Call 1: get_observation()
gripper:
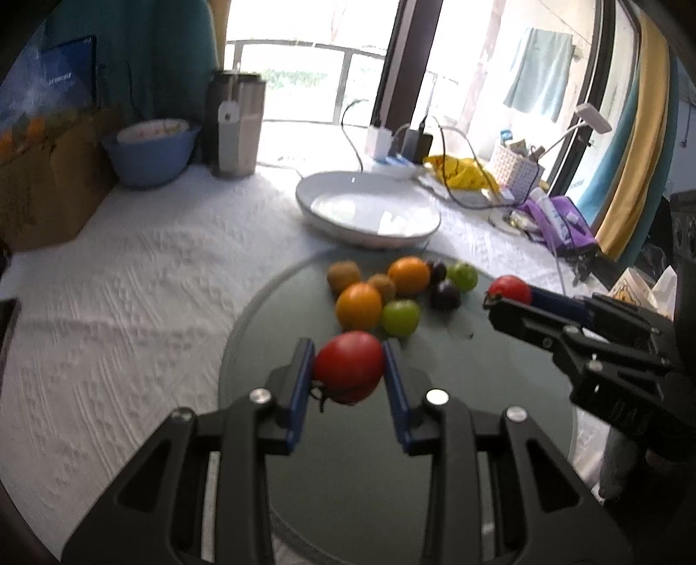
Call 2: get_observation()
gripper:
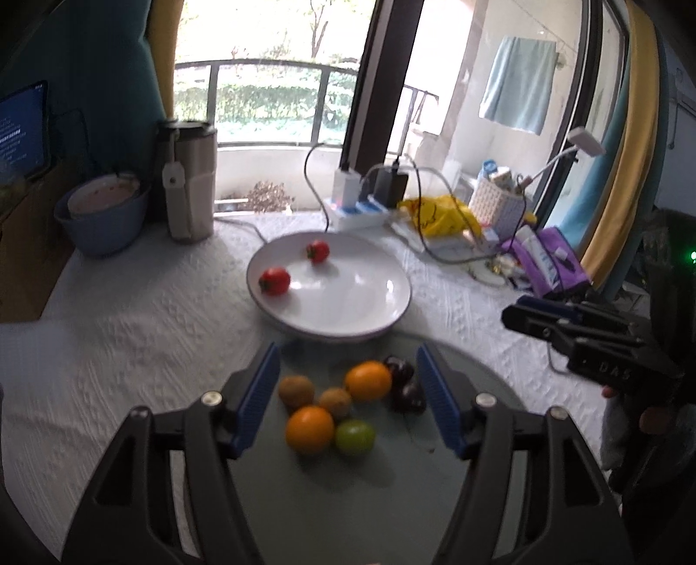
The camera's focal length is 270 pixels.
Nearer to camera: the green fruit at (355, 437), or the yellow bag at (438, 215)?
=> the green fruit
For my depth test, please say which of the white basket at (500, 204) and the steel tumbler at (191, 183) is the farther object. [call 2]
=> the white basket
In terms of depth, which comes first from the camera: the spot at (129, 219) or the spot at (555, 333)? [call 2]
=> the spot at (555, 333)
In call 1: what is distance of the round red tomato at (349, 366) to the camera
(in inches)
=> 4.0 in
